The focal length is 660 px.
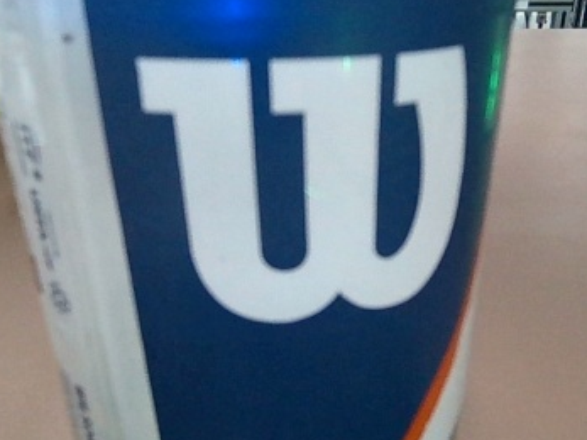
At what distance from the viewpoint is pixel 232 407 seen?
0.282ft

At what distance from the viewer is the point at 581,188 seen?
49.9 cm

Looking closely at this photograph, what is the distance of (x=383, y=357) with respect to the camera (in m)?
0.087

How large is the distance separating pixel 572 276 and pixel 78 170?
1.193 ft

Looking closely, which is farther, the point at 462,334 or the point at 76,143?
the point at 462,334

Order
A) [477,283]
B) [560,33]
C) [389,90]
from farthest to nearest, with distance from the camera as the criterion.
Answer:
1. [560,33]
2. [477,283]
3. [389,90]

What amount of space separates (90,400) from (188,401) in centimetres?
1.7

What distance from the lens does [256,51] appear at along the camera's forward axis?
70 mm

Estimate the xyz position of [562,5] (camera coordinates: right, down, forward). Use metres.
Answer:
(0.703, -0.558, 1.699)

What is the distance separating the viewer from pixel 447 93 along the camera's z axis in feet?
0.253

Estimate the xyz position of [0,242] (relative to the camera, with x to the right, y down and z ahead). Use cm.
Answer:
(-19.3, 1.5, 43.8)

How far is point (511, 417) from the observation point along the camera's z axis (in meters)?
0.281

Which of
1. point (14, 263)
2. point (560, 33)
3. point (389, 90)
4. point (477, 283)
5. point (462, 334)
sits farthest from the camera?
point (560, 33)

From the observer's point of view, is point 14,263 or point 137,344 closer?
point 137,344

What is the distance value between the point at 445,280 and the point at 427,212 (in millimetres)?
11

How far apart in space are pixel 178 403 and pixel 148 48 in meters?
0.046

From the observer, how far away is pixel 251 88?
7.1 centimetres

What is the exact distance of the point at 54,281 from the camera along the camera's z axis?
88 millimetres

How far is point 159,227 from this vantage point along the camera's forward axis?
0.253 feet

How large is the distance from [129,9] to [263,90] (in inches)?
0.63

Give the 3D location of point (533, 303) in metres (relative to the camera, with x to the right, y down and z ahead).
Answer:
(0.134, 0.047, 0.359)
